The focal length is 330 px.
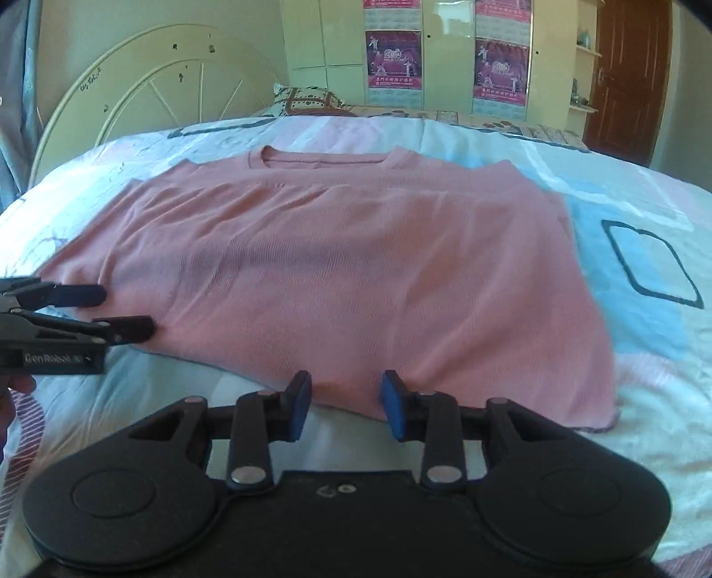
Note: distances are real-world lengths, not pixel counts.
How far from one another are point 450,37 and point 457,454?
98.68 inches

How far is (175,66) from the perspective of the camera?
1042 millimetres

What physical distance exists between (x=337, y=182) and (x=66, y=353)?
280 millimetres

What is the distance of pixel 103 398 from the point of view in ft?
0.54

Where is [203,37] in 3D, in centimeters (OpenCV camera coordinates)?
(-72.3, -132.0, 112.2)

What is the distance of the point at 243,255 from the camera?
0.765 ft

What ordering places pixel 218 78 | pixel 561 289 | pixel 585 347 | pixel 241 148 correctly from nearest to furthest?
pixel 585 347
pixel 561 289
pixel 241 148
pixel 218 78

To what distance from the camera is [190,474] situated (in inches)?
2.07

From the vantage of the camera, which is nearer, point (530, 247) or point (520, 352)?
point (520, 352)

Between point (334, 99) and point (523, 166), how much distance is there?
159.2cm

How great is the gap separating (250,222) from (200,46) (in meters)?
1.62

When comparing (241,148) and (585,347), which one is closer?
(585,347)

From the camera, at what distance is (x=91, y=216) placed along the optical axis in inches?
14.07

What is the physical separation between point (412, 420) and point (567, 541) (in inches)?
2.54

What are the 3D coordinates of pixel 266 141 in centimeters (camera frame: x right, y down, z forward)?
(-12.7, -24.8, 45.2)

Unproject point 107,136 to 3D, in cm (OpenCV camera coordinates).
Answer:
(-89.0, -61.7, 86.3)

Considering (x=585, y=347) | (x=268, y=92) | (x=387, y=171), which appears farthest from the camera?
(x=268, y=92)

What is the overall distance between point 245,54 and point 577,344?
7.065ft

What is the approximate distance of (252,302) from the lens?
21.1 cm

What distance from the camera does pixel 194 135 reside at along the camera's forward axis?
1.762 feet

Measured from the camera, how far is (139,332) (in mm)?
187

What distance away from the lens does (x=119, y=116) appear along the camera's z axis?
2.880 feet

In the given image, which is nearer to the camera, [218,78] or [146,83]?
[146,83]
